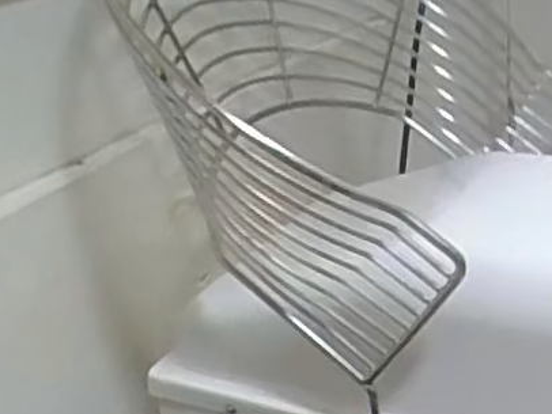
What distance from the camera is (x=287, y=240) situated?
2.118 feet

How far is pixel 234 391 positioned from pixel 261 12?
0.38 m

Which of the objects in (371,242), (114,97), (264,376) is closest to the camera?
(371,242)

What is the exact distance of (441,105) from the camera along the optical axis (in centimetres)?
97.5

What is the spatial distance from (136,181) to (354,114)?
0.24 m

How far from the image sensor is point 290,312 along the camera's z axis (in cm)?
68.9

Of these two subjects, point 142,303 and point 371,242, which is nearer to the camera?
point 371,242

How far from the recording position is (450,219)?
2.930 ft

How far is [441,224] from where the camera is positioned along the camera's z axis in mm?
899

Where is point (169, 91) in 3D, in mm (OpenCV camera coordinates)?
(-73, -79, 627)

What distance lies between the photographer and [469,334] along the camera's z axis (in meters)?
0.64

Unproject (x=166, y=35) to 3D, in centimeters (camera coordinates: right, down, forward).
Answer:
(-9.3, -14.6, 78.5)

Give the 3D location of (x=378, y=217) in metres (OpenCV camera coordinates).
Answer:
(0.070, 0.007, 0.611)

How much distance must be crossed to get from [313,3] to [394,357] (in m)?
0.44

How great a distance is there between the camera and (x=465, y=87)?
0.95 m

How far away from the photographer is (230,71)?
101.3 centimetres

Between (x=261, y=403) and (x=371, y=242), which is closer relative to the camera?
(x=371, y=242)

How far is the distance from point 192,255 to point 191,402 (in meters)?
0.20

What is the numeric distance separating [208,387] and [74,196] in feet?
0.77

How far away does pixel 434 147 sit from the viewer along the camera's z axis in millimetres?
1024

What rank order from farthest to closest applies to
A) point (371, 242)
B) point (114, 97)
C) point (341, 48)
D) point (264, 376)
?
point (341, 48) → point (114, 97) → point (264, 376) → point (371, 242)

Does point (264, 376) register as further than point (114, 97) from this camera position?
No

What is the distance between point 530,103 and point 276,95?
258mm
